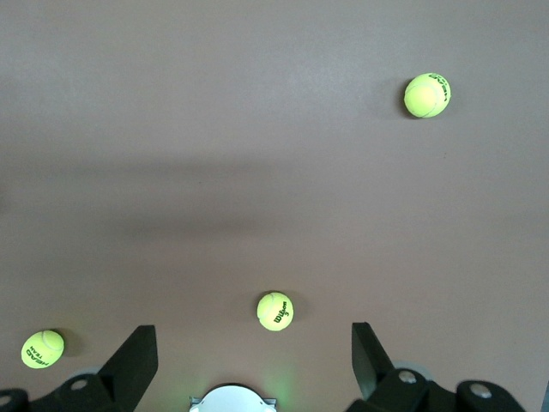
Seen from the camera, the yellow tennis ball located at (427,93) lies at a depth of 50 centimetres.
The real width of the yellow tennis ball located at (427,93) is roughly 7 centimetres.
